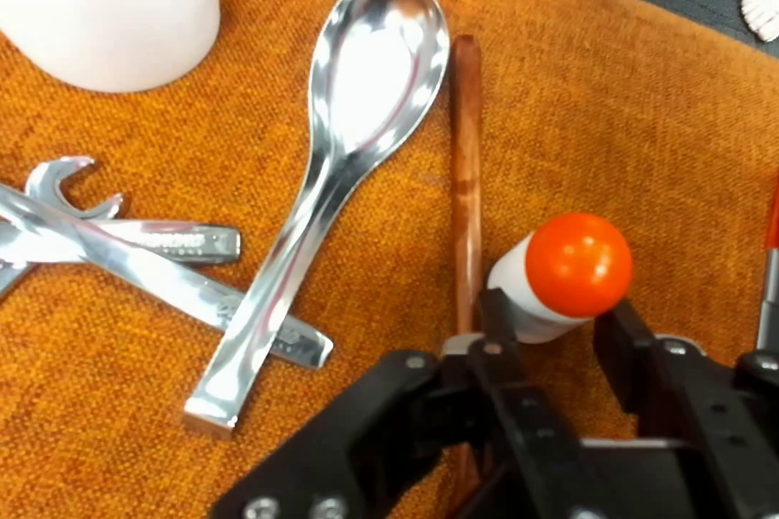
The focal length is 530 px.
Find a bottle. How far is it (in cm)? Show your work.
Pixel: (564, 272)
Opposite edges: (511, 303), (624, 239)
Span in pixels = sqrt((624 - 511)**2 + (303 - 239)**2) = 130 px
True span ~ 3.6 cm
Depth = focal length * true span / span in pixels = 530 * 3.6 / 130 = 14.7 cm
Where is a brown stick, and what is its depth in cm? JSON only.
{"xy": [464, 49], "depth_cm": 20.2}
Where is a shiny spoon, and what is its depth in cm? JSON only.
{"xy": [378, 67], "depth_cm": 18.3}
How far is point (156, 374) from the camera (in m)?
0.164
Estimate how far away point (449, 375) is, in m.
0.124
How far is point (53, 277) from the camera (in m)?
0.165
